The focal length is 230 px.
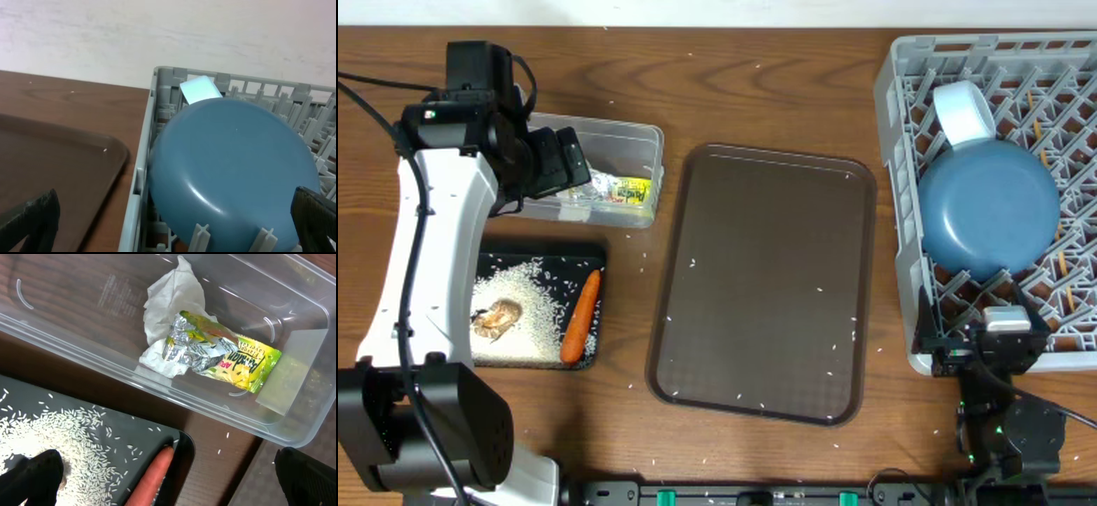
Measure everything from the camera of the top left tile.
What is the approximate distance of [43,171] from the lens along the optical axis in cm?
32.2

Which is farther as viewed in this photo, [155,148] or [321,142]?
[321,142]

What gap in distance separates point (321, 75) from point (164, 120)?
0.437 meters

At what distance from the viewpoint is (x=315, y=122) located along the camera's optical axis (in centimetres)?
44.0

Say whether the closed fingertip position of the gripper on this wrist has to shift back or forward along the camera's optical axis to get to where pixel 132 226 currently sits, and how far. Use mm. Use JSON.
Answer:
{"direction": "forward", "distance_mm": 64}

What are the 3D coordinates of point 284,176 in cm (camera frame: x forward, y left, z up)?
(21.7, -11.4, -4.9)

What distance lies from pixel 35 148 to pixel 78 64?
301 millimetres

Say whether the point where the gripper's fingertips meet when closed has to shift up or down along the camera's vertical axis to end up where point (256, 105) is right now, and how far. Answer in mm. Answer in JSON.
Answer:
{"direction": "up", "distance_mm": 61}

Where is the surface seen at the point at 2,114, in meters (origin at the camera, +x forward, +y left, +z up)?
(0.417, 0.298, 0.021)

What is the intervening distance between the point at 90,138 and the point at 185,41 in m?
0.324

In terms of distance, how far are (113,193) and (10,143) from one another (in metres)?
0.198

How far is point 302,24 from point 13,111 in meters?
0.654

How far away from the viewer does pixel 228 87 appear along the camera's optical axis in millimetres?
495

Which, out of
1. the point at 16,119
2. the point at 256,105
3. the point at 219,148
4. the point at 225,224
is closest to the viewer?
the point at 225,224

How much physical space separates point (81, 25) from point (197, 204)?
52.1 centimetres

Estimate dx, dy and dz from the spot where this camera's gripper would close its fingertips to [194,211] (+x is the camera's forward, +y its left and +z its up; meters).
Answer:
(0.092, -0.019, -0.037)

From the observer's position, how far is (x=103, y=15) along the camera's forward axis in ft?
1.735

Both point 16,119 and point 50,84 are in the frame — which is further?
point 50,84

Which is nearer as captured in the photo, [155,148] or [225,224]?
[225,224]

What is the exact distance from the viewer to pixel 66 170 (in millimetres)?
328

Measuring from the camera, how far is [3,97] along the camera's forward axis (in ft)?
1.613

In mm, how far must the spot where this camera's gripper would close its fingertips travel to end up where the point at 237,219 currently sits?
107

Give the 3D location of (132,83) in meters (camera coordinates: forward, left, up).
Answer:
(0.612, 0.094, 0.113)

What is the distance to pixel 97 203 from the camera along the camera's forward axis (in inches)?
11.24

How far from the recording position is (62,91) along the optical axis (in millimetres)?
546

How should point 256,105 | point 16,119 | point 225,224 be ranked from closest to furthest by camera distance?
point 225,224 < point 256,105 < point 16,119

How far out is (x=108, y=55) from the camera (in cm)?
57.5
